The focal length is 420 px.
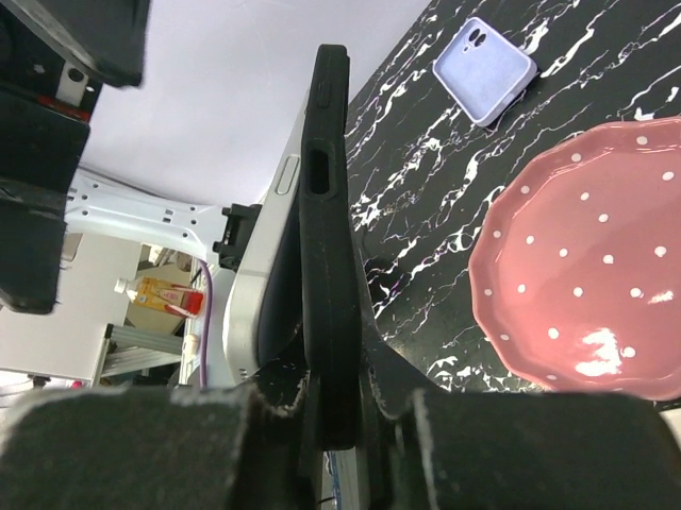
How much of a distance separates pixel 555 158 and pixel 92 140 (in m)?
0.735

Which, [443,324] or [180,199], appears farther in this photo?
[180,199]

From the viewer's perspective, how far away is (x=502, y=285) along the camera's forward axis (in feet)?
1.120

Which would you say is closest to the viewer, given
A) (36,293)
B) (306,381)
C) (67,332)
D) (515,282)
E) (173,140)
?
(306,381)

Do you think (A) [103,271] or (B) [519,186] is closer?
(B) [519,186]

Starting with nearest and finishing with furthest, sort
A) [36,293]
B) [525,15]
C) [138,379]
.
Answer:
1. [36,293]
2. [525,15]
3. [138,379]

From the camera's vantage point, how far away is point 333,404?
0.299 ft

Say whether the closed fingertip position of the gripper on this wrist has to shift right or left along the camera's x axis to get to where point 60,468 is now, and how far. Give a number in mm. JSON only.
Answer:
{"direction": "left", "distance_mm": 19}

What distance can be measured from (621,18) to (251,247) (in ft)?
1.320

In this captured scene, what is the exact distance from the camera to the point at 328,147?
10.5 centimetres

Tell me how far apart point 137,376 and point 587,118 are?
249.7cm

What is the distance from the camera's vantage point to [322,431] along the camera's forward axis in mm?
98

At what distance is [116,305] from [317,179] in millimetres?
2554

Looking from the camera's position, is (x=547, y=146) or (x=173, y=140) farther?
(x=173, y=140)

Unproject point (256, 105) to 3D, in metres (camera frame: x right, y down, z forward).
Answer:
(-0.152, -0.266, 0.718)

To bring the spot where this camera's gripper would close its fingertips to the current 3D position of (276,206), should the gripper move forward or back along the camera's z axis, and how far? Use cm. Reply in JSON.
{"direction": "back", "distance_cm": 4.6}

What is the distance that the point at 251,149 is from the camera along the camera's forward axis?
2.573 feet

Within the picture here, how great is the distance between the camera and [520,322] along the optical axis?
318 millimetres

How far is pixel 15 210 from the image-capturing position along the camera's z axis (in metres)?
0.173

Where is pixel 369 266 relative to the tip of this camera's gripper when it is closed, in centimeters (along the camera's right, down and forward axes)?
(3.2, -1.1, 36.0)

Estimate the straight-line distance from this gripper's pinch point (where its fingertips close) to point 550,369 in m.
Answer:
0.208

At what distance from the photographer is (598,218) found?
11.65 inches

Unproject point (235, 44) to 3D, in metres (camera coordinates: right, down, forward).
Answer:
(-0.168, -0.332, 0.636)

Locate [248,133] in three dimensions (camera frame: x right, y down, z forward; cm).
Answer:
(-17.5, -23.0, 75.7)

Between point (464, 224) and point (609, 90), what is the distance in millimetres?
159

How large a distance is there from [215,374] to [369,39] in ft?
2.104

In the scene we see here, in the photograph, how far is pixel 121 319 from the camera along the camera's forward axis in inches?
89.92
